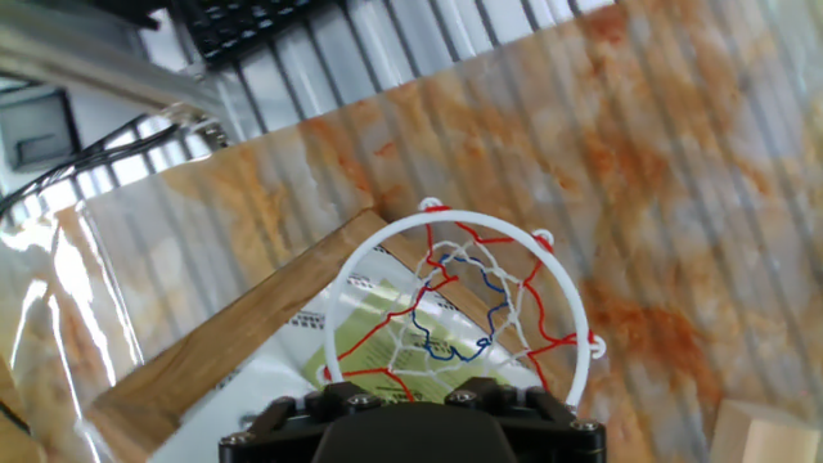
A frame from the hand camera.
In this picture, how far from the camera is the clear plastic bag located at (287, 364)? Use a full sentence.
The distance from the camera to the clear plastic bag located at (287, 364) is 351 millimetres.
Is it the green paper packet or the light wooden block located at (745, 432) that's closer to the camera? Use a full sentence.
Comparing how far the green paper packet and the light wooden block located at (745, 432) are from the camera, the nearer is the green paper packet.
